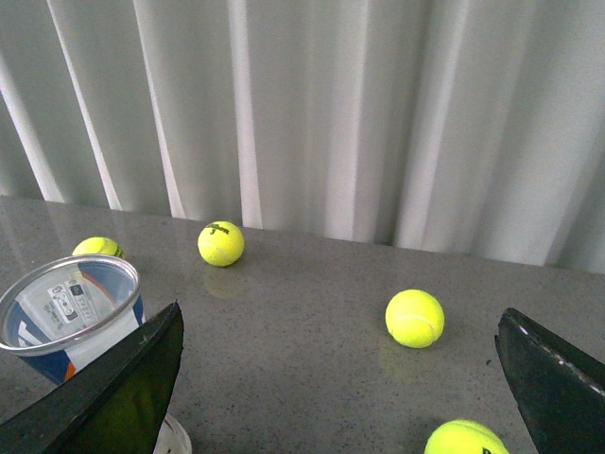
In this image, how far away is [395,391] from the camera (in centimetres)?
40.5

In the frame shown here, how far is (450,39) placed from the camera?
19.13 inches

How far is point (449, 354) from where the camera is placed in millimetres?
448

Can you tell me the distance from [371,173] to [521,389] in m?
0.534

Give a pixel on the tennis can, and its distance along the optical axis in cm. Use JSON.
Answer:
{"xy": [71, 318], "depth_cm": 24.5}

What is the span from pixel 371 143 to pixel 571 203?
327 millimetres

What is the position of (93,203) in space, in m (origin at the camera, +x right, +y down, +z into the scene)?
(-0.439, -0.058, 0.783)

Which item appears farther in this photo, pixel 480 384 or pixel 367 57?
pixel 367 57

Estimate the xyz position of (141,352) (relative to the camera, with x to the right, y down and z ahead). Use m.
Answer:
(-0.034, 0.025, 0.078)

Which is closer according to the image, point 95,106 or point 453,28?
point 453,28

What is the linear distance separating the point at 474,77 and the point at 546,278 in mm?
330

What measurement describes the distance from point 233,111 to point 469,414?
1.734 ft

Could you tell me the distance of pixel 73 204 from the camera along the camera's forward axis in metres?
0.772

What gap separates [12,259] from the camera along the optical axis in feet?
1.990

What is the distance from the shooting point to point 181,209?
2.364 feet

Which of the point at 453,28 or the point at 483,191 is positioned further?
the point at 483,191

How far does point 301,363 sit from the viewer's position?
0.434m

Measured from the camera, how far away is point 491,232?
2.110 feet
